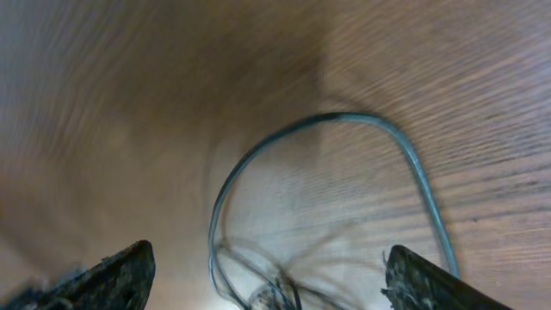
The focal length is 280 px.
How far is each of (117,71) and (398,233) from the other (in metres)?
0.182

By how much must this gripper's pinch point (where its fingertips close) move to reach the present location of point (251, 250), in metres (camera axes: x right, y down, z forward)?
(-0.016, 0.040, 0.124)

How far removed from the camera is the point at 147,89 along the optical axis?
16.1 cm

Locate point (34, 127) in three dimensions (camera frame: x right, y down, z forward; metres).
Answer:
(-0.214, -0.025, 0.248)

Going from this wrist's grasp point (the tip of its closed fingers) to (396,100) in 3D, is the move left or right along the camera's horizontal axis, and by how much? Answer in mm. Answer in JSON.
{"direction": "right", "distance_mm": 48}

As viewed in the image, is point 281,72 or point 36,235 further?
point 36,235

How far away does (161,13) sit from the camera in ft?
0.419

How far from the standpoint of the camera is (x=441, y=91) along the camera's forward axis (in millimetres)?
100

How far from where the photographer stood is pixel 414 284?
3.03 inches

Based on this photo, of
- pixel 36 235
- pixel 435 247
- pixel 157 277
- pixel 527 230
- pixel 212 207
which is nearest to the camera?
pixel 527 230

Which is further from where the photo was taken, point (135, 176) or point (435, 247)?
point (135, 176)

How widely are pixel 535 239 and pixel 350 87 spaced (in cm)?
10.4

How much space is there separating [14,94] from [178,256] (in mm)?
201

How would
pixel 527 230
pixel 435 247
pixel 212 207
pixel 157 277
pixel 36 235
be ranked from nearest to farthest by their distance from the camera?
pixel 527 230
pixel 435 247
pixel 212 207
pixel 157 277
pixel 36 235

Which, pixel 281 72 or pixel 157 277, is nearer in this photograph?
pixel 281 72

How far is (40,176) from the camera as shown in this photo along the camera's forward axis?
12.34 inches

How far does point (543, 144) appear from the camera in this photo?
0.318 ft

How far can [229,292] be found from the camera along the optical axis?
28.7cm

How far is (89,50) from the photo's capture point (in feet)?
0.529

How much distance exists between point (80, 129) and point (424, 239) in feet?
0.821

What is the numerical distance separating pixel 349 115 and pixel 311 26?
0.130ft

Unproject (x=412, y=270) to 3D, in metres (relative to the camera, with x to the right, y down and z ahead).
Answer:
(0.039, 0.033, 0.078)

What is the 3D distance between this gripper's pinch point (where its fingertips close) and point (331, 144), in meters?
0.061

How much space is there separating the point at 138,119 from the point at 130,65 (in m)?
0.038

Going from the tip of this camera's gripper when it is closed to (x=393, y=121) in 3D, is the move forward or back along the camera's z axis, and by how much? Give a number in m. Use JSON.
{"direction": "forward", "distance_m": 0.019}

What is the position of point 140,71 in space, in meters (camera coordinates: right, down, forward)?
(-0.074, -0.046, 0.155)

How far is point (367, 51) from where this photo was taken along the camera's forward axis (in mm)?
102
